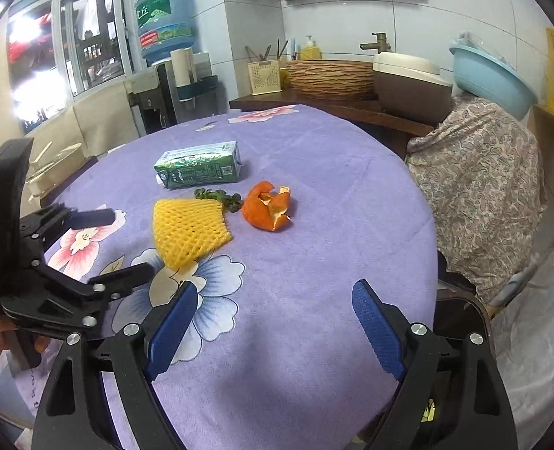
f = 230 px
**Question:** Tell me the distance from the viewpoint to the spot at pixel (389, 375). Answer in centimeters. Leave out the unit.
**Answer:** 12

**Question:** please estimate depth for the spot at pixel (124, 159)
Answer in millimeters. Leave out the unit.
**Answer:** 436

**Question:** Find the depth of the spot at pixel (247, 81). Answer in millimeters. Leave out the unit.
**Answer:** 881

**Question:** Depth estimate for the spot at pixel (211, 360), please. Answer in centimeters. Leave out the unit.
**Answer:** 14

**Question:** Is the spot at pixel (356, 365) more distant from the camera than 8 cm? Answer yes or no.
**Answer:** yes

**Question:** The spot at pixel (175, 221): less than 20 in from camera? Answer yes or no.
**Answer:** yes

